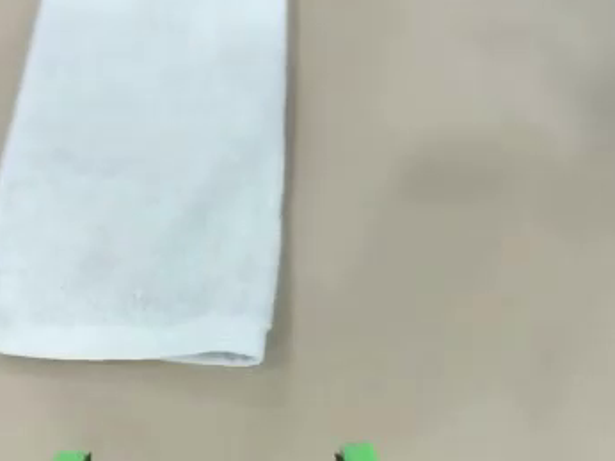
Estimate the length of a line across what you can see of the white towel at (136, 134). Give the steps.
True size ≈ 18.0 cm
Edges: (9, 129), (282, 140)
Size in the image = √((282 - 9)² + (140 - 129)²) = 273 px
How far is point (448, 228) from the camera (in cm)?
38.9
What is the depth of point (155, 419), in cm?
35.2
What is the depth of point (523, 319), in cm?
37.3
